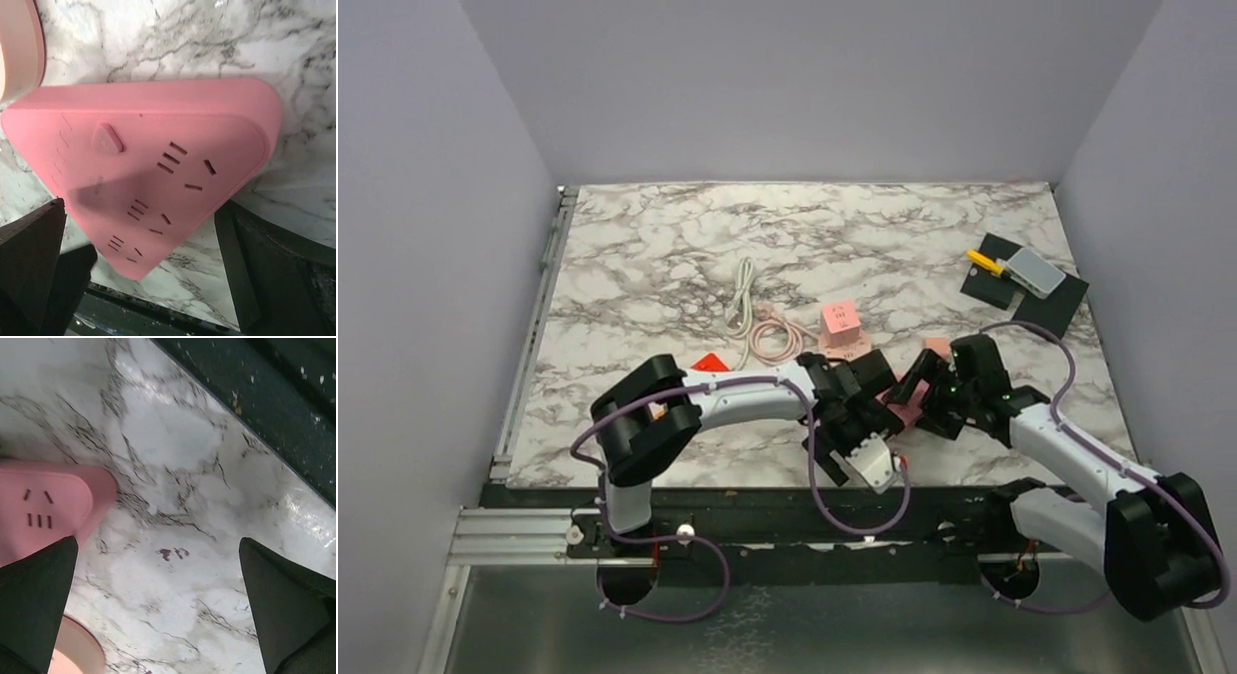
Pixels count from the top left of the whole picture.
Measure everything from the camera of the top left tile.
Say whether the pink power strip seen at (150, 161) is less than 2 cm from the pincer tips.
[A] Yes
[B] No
[B] No
